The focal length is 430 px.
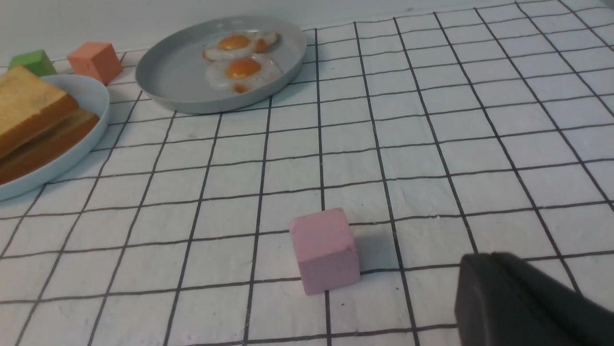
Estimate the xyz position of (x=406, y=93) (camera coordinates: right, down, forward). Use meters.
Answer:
(0.084, -0.082, 0.408)

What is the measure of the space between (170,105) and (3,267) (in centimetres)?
19.4

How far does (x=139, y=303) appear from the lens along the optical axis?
0.276 metres

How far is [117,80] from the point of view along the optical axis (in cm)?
49.7

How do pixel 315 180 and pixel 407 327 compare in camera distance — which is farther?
pixel 315 180

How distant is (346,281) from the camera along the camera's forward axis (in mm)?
262

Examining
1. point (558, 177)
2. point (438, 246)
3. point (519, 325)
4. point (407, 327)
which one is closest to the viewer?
point (519, 325)

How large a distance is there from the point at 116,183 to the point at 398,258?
0.241 metres

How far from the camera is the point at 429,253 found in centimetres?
27.4

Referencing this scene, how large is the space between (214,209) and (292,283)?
9.4cm

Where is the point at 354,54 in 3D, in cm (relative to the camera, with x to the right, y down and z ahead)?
(4.2, -13.8, 47.5)

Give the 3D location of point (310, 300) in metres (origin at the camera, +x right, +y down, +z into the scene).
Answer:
(-0.003, 0.072, 0.262)

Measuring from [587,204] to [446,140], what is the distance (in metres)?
0.109

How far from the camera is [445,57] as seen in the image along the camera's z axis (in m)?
0.444

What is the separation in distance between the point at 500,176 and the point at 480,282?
0.241 meters

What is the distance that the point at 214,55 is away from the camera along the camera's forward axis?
48.6 cm

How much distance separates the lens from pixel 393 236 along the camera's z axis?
28.8cm

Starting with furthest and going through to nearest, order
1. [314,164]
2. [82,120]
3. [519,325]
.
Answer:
[82,120]
[314,164]
[519,325]

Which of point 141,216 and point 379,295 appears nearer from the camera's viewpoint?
point 379,295

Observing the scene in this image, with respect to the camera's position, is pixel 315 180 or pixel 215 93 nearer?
pixel 315 180

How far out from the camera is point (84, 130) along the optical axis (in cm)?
40.8

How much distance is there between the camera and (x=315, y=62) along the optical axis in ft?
1.553

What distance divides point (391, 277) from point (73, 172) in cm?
29.2
